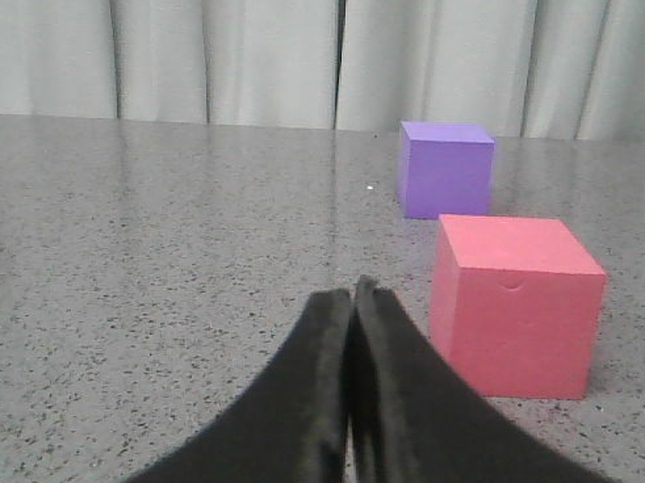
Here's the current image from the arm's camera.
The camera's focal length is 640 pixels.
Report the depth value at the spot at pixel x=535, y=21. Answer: 66.9 centimetres
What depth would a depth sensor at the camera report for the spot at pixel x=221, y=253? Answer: 40.6 centimetres
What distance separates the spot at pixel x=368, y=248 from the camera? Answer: 42.0 centimetres
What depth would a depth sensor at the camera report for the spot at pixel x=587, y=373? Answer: 30.0 centimetres
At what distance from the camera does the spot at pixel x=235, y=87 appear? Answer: 72.3 centimetres
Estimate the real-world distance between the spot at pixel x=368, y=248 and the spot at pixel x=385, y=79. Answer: 34.7 centimetres
